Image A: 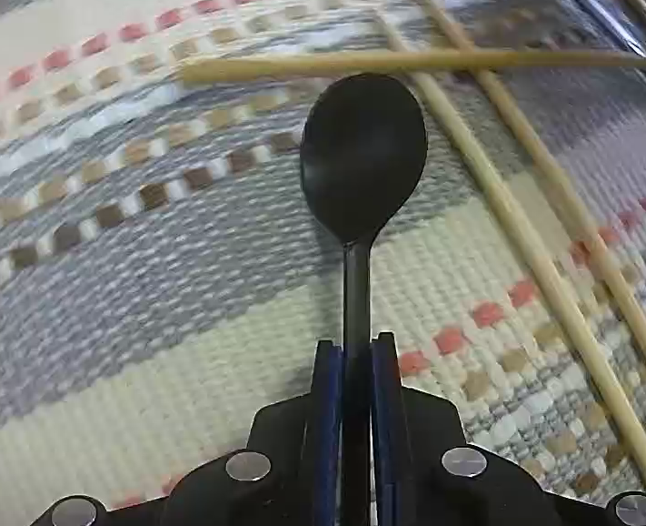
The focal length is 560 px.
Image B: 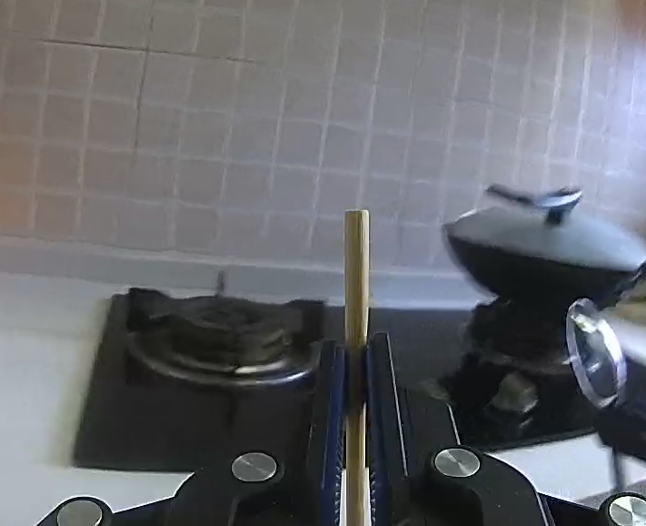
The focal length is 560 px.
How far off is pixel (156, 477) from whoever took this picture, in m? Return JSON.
{"result_m": 0.376}
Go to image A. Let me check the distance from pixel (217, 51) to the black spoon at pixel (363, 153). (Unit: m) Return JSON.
{"result_m": 0.065}
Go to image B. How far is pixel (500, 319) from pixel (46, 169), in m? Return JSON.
{"result_m": 0.703}
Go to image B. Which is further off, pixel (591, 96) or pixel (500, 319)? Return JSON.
{"result": "pixel (591, 96)"}
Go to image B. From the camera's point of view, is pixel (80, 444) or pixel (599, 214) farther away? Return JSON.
{"result": "pixel (599, 214)"}
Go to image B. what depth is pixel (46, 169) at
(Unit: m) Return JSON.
{"result_m": 0.774}
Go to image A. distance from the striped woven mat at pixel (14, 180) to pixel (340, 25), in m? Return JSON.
{"result_m": 0.121}
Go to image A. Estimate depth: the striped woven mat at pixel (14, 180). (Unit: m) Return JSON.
{"result_m": 0.148}
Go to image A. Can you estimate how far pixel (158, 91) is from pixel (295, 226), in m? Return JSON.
{"result_m": 0.062}
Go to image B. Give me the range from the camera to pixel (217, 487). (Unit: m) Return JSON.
{"result_m": 0.077}
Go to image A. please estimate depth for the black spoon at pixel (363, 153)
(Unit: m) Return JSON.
{"result_m": 0.149}
